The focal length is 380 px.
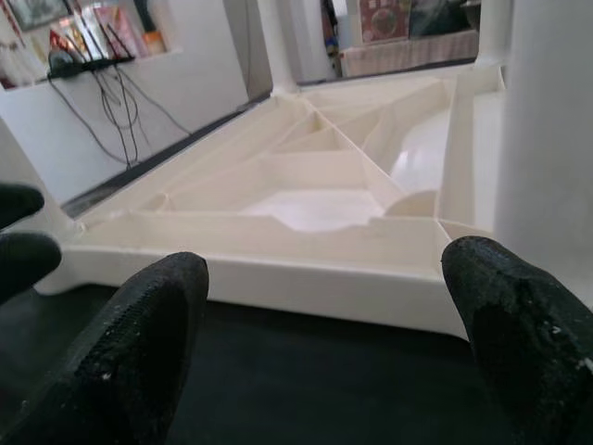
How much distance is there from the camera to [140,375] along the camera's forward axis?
64 millimetres

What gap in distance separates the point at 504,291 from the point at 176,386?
67 millimetres

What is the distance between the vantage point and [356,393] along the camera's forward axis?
161 mm

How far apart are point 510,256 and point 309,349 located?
127mm

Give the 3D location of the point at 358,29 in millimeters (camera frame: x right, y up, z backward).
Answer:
(161, 542, -1055)

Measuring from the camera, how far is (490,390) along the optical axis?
0.078m

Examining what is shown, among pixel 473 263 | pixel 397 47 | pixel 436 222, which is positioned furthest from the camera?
pixel 397 47

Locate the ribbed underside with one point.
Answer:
[306,185]

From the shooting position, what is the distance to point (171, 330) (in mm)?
75

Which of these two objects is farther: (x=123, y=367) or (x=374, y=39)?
(x=374, y=39)

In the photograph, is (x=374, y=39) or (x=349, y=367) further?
(x=374, y=39)

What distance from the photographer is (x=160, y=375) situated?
71 mm

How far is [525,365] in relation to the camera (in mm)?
65

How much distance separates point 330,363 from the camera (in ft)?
0.577

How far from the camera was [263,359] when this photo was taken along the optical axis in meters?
0.187

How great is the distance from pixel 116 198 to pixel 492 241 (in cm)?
29.2

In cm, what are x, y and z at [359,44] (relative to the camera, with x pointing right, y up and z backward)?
(16.7, 50.6, -107.4)

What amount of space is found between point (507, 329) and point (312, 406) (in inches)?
4.51
